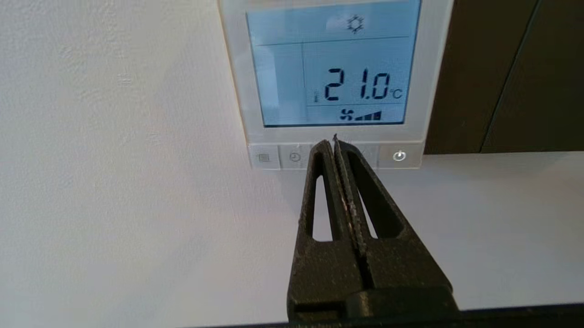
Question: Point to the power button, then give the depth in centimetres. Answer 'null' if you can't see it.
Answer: (399, 156), 14.2 centimeters

